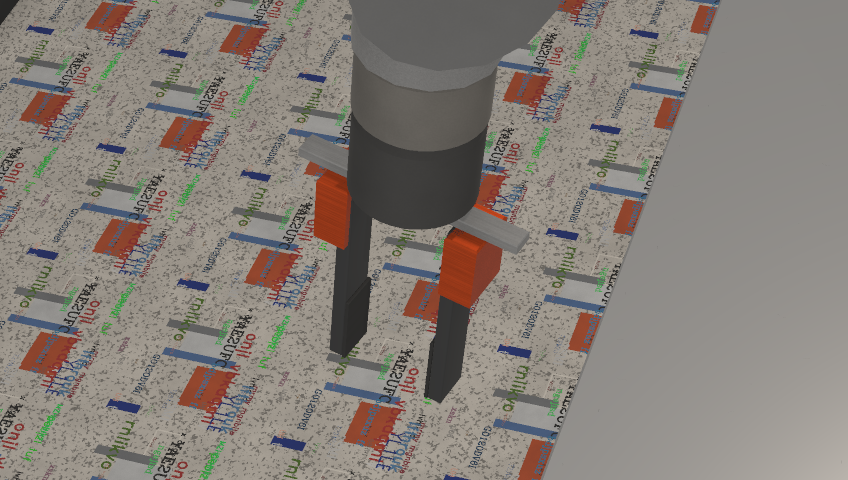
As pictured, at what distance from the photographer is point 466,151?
0.964 metres

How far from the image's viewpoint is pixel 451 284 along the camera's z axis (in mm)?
1017

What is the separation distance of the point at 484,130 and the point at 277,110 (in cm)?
210.1

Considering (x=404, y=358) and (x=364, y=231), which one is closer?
(x=364, y=231)

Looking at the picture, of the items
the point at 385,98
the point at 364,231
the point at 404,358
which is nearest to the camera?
the point at 385,98

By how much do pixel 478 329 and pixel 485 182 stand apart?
284 millimetres

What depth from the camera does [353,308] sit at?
1.084 meters

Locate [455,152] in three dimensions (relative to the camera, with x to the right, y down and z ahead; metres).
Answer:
(0.015, -0.040, 0.961)

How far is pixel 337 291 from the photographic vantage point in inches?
42.24

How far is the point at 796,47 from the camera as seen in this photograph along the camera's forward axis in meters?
1.662

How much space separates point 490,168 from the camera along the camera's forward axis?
9.644 ft

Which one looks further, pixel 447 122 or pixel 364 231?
pixel 364 231

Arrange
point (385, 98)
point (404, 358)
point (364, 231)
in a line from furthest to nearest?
point (404, 358)
point (364, 231)
point (385, 98)

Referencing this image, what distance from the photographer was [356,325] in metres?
1.099

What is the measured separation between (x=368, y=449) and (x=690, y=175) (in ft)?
3.599

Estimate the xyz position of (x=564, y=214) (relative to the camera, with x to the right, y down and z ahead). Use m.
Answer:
(0.194, -0.035, 2.863)

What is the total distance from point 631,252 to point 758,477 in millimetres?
223

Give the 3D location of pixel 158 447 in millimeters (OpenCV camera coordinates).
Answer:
(-332, 259, 2599)

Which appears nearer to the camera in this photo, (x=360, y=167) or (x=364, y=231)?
(x=360, y=167)

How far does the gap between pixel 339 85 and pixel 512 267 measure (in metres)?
0.467

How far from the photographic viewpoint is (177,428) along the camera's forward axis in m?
2.620

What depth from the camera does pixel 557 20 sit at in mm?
3174

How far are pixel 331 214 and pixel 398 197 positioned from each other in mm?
67
